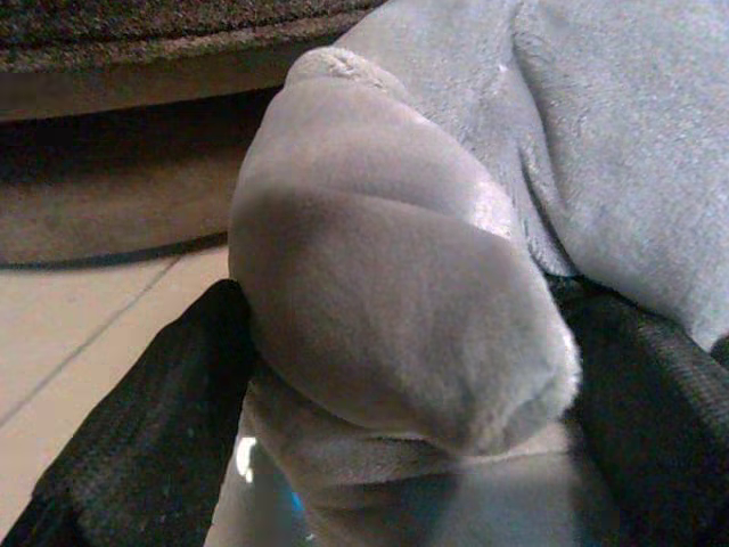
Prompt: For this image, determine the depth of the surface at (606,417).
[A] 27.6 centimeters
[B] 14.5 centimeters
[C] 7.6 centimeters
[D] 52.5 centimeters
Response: C

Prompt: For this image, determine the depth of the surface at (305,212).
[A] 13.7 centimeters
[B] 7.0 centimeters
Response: B

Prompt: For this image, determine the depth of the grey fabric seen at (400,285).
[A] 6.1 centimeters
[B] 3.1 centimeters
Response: A

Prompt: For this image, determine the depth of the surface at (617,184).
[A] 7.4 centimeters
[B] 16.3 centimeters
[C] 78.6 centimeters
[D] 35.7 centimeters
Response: A

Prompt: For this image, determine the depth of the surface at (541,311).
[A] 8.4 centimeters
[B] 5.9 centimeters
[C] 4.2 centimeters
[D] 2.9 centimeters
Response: B

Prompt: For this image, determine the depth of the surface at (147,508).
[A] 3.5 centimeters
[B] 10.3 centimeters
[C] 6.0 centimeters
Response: C

